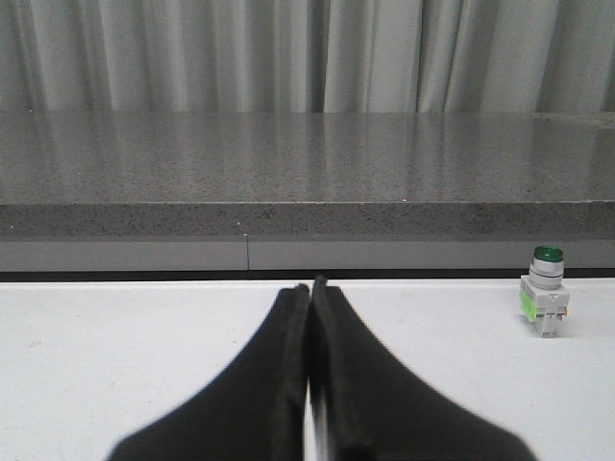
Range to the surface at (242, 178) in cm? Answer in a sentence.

In this image, the depth of the surface at (242, 178) is roughly 60.2 centimetres.

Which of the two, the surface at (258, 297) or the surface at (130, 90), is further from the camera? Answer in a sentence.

For the surface at (258, 297) versus the surface at (130, 90), the deeper object is the surface at (130, 90).

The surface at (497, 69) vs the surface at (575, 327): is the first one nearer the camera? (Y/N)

N

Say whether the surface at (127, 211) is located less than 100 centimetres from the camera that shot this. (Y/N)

Y

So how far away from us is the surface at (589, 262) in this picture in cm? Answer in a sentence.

The surface at (589, 262) sits 55.3 centimetres from the camera.

